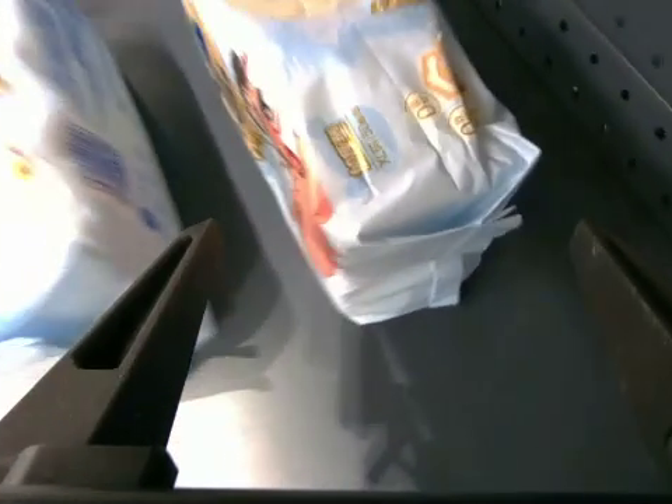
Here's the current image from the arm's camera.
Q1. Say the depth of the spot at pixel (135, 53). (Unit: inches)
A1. Estimated at 12.0 in.

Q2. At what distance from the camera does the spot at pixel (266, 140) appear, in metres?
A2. Somewhere near 0.175 m.

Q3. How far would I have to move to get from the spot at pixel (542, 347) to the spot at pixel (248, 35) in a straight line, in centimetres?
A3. It's about 17.2 cm.

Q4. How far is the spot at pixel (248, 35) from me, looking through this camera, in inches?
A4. Depth: 6.1 in.

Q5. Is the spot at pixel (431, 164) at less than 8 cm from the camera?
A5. no

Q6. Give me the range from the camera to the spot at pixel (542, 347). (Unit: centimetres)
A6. Approximately 20.1 cm.

